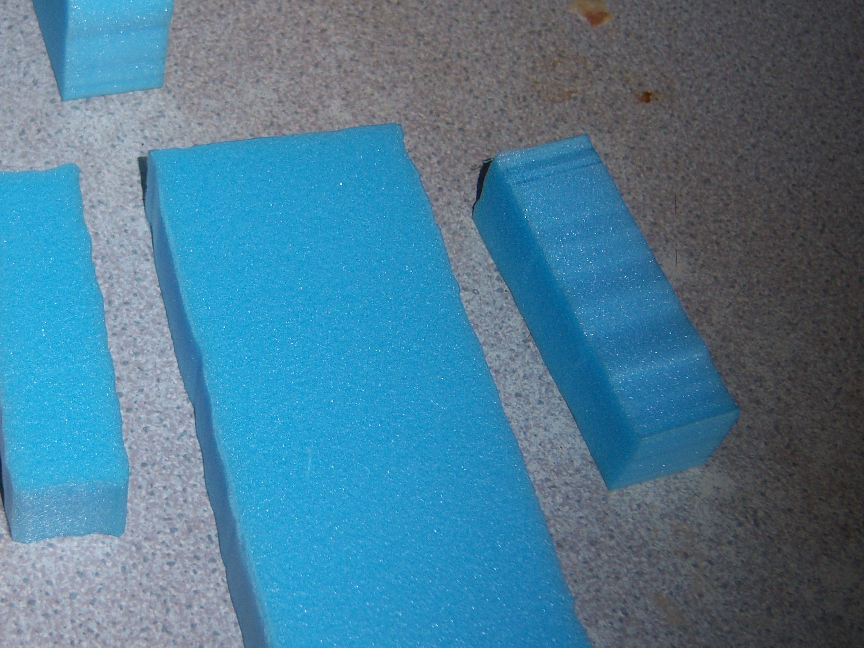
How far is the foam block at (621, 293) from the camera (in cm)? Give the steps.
Edges: (521, 150), (684, 469)
True size ~ 10.8 cm
Size in pixels = sqrt((684 - 521)**2 + (469 - 150)**2) = 358 px
Focal length ~ 1610 px
Depth = focal length * true size / size in pixels = 1610 * 10.8 / 358 = 48.6 cm
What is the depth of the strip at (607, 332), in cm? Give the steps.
Edges: (518, 150), (681, 471)
True size ~ 10.8 cm
Size in pixels = sqrt((681 - 518)**2 + (471 - 150)**2) = 360 px
Depth = focal length * true size / size in pixels = 1610 * 10.8 / 360 = 48.3 cm
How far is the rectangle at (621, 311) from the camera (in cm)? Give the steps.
Edges: (516, 150), (680, 471)
True size ~ 10.8 cm
Size in pixels = sqrt((680 - 516)**2 + (471 - 150)**2) = 360 px
Depth = focal length * true size / size in pixels = 1610 * 10.8 / 360 = 48.3 cm
